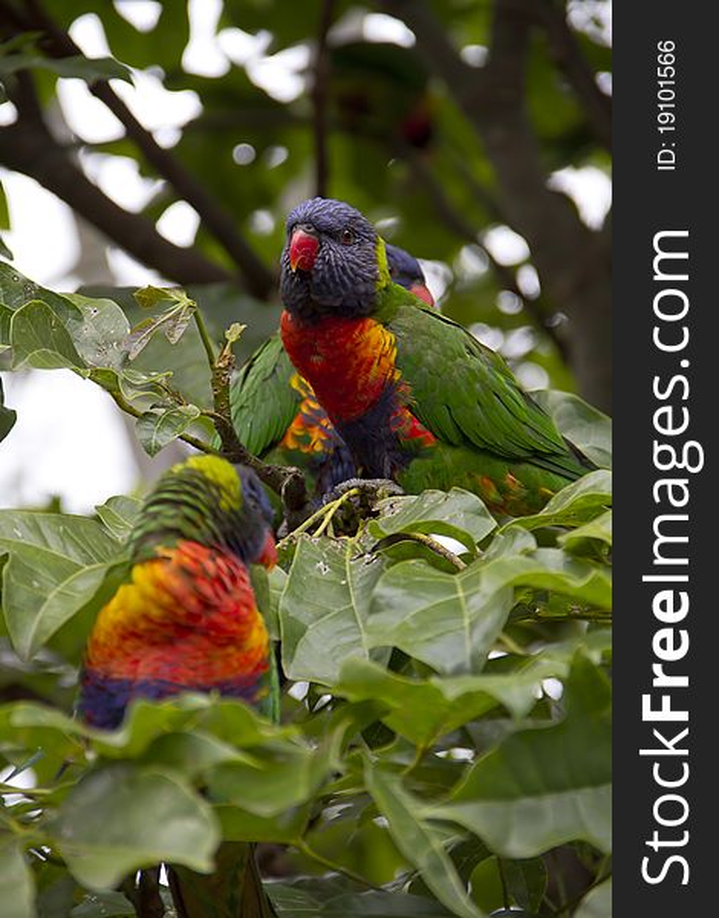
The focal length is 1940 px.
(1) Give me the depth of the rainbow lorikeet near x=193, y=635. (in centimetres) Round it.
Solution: 68
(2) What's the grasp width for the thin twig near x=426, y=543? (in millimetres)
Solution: 3
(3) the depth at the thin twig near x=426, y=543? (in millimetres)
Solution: 728
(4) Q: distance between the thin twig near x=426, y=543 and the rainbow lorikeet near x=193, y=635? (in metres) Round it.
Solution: 0.10
